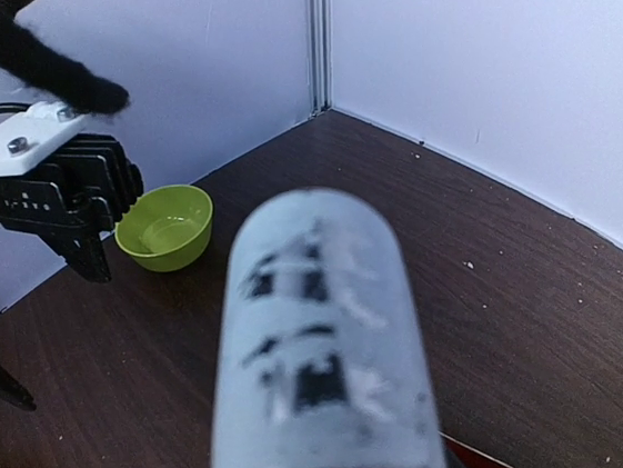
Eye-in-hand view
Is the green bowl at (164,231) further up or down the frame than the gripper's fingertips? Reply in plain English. In the frame, the green bowl at (164,231) appears further up.
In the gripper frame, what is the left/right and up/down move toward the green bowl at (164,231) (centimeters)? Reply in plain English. Go 19.7 cm left and 7.6 cm down.
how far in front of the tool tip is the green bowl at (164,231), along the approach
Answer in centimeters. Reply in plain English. 32.0 cm ahead.
